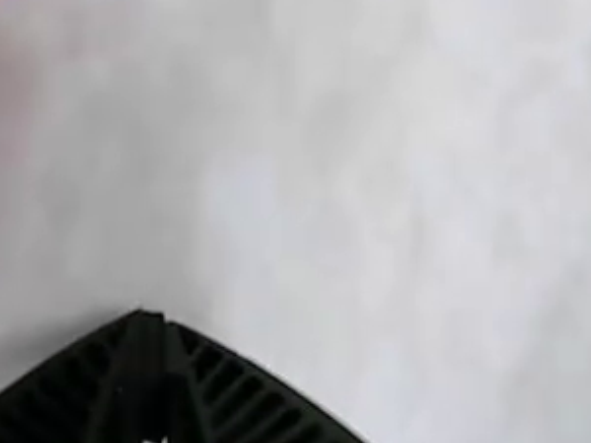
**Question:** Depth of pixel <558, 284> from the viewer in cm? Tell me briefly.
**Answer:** About 13 cm.

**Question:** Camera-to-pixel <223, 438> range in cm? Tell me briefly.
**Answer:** That's 10 cm.

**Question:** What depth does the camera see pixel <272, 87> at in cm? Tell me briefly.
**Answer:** Looks like 12 cm.

